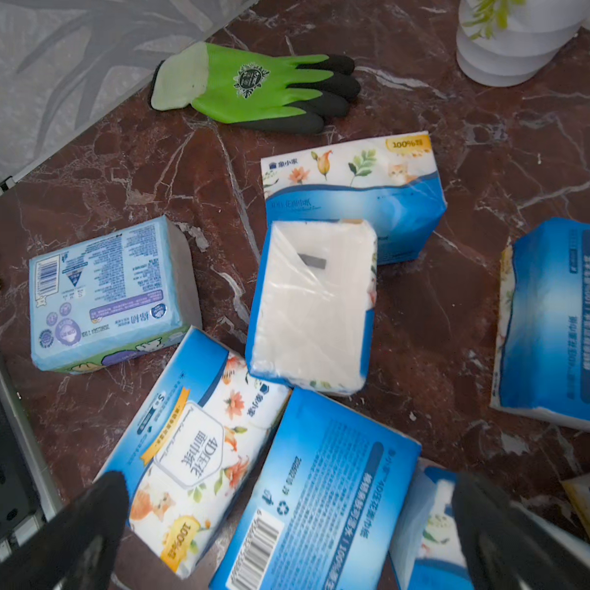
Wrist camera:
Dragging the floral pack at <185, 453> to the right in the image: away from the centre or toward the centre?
toward the centre
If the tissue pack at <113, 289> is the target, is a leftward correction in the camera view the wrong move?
no
